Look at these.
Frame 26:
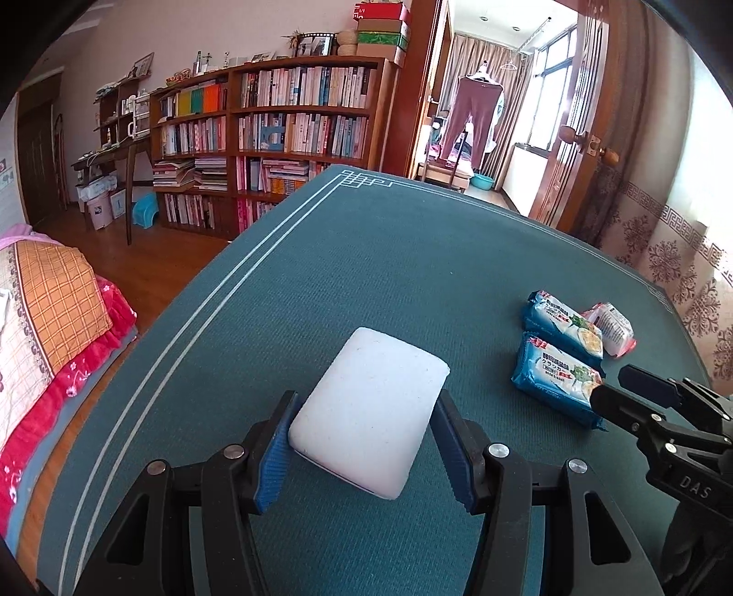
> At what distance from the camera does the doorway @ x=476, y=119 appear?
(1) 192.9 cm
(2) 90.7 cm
(1)
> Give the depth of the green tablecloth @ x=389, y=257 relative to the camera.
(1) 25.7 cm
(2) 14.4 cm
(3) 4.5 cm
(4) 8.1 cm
(1)
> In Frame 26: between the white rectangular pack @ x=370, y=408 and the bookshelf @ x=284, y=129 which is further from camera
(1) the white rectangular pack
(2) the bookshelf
(2)
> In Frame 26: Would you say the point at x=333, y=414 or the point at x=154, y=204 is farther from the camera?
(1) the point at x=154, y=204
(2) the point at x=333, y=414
(1)
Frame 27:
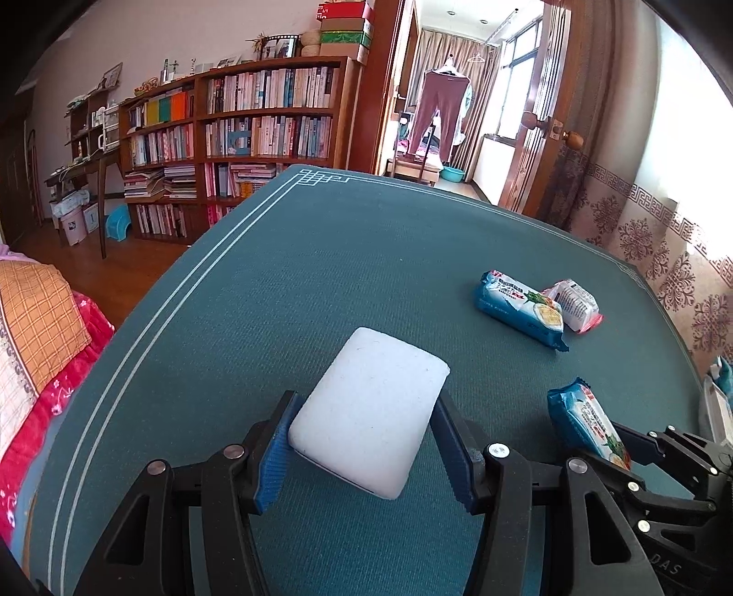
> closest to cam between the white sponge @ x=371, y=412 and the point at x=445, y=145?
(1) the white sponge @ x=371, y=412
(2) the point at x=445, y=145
(1)
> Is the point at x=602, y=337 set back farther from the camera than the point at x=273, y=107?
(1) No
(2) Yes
(1)
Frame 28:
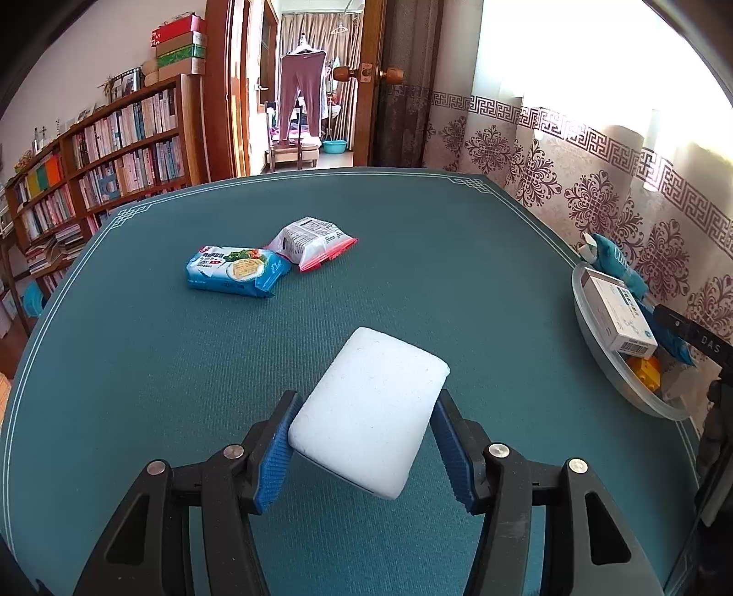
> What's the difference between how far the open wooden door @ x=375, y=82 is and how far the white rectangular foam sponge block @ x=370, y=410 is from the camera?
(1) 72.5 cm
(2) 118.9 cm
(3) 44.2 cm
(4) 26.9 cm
(3)
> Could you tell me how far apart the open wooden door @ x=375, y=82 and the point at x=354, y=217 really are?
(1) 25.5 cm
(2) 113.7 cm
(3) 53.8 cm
(3)
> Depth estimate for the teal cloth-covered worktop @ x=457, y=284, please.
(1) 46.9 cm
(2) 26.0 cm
(2)
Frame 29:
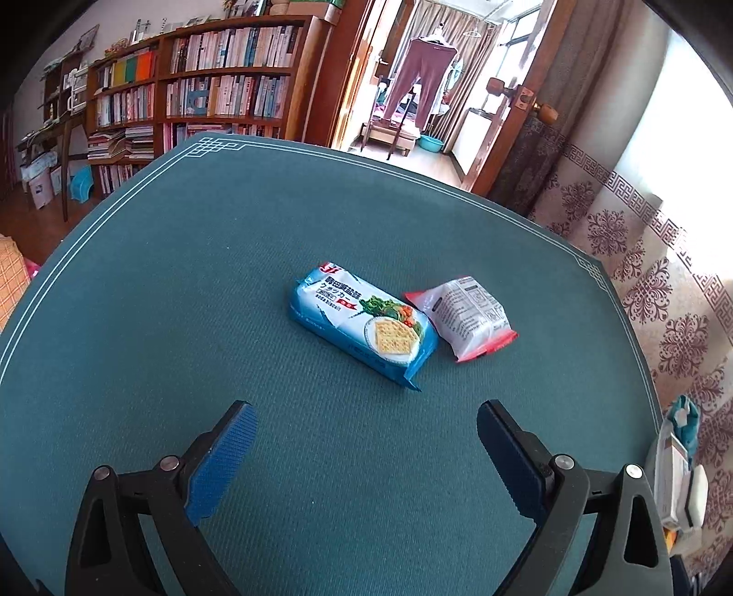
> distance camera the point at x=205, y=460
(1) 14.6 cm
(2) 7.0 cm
(2)
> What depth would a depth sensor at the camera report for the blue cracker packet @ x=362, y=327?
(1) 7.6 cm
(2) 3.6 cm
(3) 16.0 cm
(3)
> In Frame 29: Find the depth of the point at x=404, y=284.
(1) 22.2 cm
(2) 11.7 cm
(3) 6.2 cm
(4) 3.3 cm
(1)
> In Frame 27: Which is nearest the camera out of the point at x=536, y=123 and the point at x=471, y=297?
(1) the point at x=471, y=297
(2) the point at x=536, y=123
(1)
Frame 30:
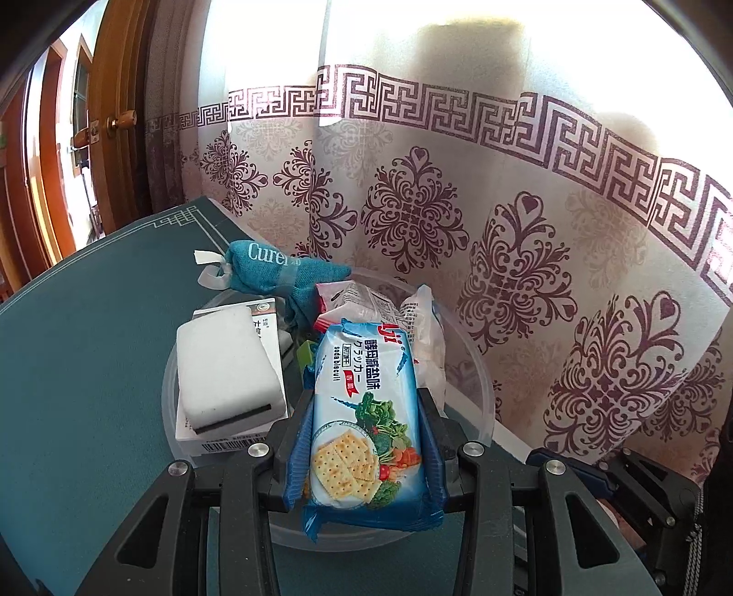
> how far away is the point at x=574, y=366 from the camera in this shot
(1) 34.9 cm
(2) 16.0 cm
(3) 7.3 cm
(2)
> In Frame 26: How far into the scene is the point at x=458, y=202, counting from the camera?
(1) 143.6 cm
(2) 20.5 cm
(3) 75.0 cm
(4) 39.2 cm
(4)
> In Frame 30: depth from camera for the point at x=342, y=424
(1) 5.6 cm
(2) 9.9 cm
(2)
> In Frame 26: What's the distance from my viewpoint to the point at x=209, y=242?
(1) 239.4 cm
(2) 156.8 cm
(2)
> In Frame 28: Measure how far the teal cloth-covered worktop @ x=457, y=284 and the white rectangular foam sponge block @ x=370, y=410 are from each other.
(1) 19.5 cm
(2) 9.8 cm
(1)
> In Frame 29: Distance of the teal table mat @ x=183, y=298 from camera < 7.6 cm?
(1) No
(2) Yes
(1)
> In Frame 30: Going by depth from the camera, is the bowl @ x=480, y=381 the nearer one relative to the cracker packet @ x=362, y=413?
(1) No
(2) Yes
(1)
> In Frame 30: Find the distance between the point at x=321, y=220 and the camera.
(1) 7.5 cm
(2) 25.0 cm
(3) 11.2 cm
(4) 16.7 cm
(2)
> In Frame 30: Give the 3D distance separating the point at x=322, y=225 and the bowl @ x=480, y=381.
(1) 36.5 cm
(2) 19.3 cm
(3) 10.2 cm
(2)
